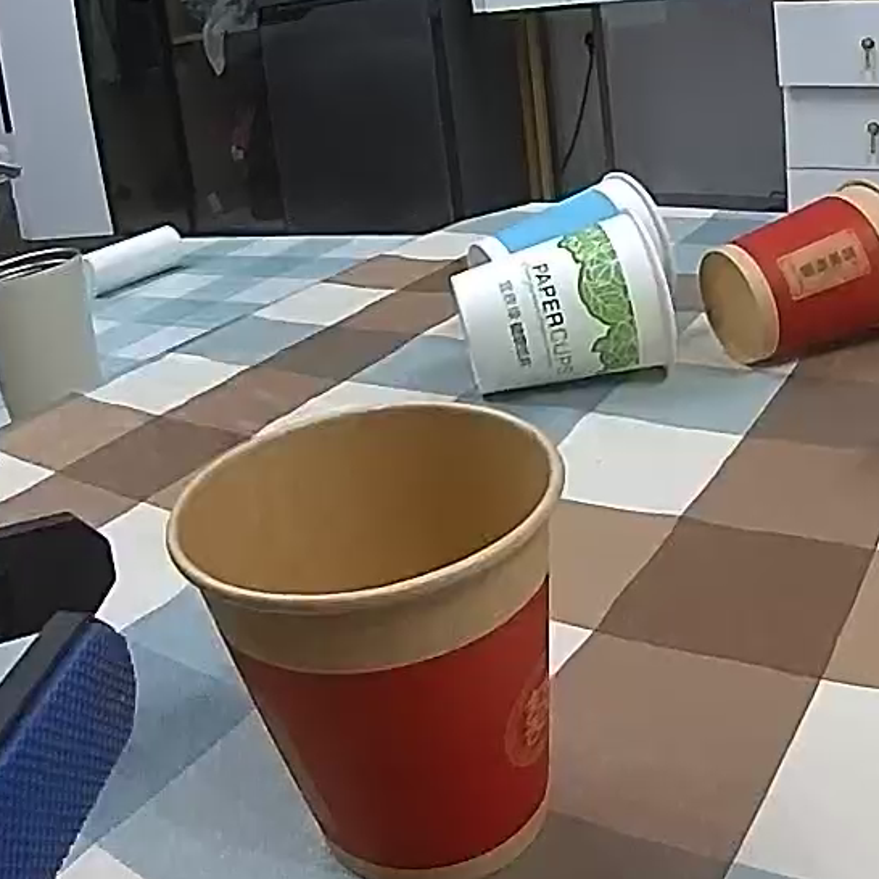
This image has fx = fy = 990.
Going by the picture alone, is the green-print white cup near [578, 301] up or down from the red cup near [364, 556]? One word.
Up
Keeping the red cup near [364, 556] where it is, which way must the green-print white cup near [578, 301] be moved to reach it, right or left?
Left
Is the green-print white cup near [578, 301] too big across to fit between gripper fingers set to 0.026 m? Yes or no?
Yes
